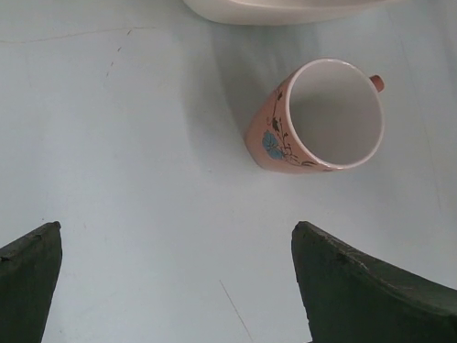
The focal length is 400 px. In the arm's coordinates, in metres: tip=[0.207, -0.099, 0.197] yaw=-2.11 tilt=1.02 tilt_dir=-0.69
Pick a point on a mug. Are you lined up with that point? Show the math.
Mug: at (321, 117)
Where the gripper would land if lowered straight down: (126, 233)
Offset right in the image ≈ 0.164 m
Offset up in the image ≈ 0.099 m
Image right, in the arm's axes = (cos(yaw), sin(yaw)) = (cos(-2.11), sin(-2.11)) = (-0.513, -0.858)
Image up, in the arm's axes = (-sin(yaw), cos(yaw)) = (0.858, -0.513)
Move = offset right · image right + offset up · image up = 0.164 · (-0.513, -0.858) + 0.099 · (0.858, -0.513) = (0.001, -0.191) m
Goal = tip + move = (0.207, -0.099) + (0.001, -0.191) = (0.208, -0.290) m
Length of the move = √(0.001² + (-0.191)²) = 0.191 m
Lined up (within 0.02 m)? 0.191 ≥ 0.02, so no
